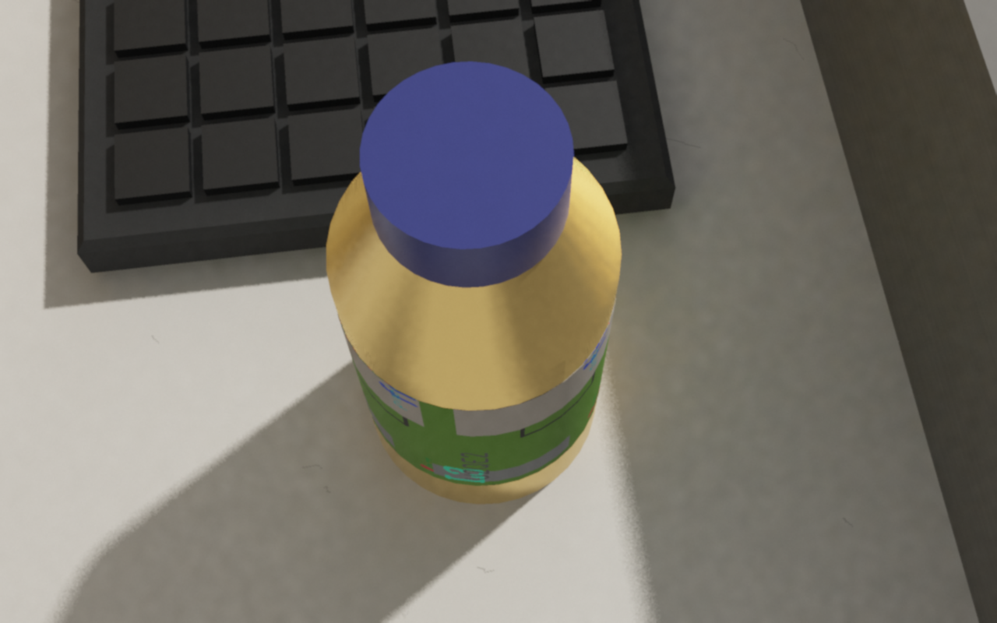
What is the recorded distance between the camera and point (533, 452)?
0.239 m

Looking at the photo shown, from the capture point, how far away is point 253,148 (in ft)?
0.921

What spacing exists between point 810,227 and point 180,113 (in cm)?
14.3

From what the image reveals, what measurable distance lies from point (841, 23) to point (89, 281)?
177 mm

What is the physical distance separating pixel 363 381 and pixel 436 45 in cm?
9.4

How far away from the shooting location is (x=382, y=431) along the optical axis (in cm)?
25.2

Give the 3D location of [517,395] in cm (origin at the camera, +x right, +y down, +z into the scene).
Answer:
(0.3, 1.3, 20.6)

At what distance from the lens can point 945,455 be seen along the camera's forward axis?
0.262m

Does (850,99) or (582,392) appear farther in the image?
(850,99)

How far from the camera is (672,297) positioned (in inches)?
11.19

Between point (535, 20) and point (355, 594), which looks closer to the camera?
point (355, 594)

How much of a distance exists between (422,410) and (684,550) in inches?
3.01

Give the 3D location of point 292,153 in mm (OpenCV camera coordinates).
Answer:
(-45, -34, 280)

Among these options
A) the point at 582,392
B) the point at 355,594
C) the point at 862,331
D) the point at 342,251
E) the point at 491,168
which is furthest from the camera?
the point at 862,331

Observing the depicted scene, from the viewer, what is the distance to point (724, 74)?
0.306m

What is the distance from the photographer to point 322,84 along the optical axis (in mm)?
287

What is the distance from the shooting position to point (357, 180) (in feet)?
0.690
